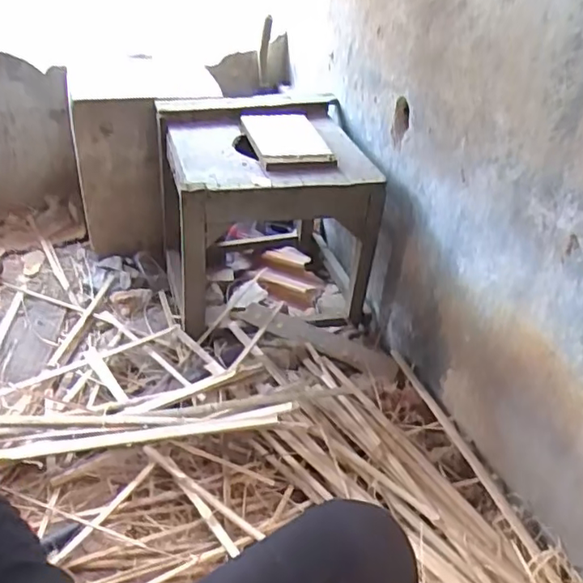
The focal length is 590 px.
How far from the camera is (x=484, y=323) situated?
1078 millimetres

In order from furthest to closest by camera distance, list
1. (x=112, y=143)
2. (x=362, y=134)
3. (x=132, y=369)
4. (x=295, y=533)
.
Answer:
1. (x=112, y=143)
2. (x=362, y=134)
3. (x=132, y=369)
4. (x=295, y=533)

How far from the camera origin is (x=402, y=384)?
1.293 metres

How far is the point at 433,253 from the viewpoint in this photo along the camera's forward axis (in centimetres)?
118.4

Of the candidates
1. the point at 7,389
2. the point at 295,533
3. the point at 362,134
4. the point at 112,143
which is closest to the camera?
the point at 295,533

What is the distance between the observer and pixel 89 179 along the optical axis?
1.729 meters

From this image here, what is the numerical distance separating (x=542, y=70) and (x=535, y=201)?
194mm

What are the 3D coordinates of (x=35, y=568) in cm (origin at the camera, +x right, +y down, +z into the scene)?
(-15.4, 16.7, 35.7)

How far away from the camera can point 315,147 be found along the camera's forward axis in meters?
1.414

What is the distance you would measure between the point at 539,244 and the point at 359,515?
0.582 m

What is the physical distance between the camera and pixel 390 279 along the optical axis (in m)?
1.372

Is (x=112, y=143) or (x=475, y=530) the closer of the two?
(x=475, y=530)

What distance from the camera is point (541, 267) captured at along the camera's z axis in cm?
90.2

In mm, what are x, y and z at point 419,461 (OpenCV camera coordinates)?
(236, 314, 1095)

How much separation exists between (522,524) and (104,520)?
27.63 inches

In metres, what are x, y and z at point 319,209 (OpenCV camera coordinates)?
(0.058, -0.169, 1.218)

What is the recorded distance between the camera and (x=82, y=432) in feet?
3.488

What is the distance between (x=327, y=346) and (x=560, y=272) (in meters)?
0.610

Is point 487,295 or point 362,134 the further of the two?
point 362,134

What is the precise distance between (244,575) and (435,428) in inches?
30.68

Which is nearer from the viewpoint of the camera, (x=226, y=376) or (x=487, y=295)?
(x=487, y=295)

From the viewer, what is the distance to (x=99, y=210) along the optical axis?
5.768 ft

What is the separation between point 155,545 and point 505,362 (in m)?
0.665
